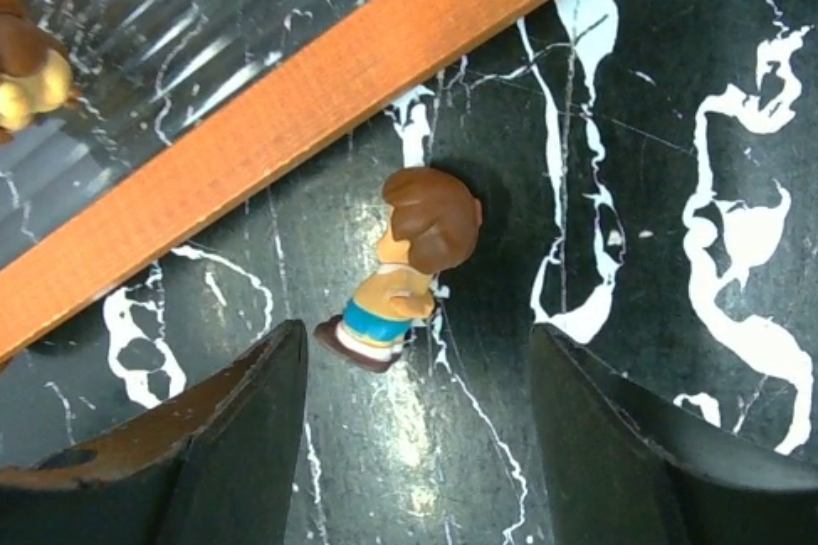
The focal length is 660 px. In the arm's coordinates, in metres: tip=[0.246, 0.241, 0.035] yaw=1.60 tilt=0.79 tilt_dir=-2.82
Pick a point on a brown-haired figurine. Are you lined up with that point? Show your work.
Brown-haired figurine: pixel (430, 238)
Where the gripper would land if it went straight down: (445, 317)
Gap right in the picture ≈ 0.003 m
Gap up in the picture ≈ 0.023 m
Picture right, in the arm's axes = (cos(yaw), sin(yaw)) = (cos(1.60), sin(1.60)) = (-0.029, 1.000)
Picture up, in the arm's axes = (-sin(yaw), cos(yaw)) = (-1.000, -0.029)
Move = gap right * picture right + gap up * picture up = 0.003 * (-0.029, 1.000) + 0.023 * (-1.000, -0.029) = (-0.023, 0.002) m
New position = tip + move = (0.246, 0.241) + (-0.023, 0.002) = (0.223, 0.243) m
Distance to move = sqrt((-0.023)^2 + 0.002^2) = 0.023 m
Lined up (within 0.02 m)? 0.023 >= 0.02, so no
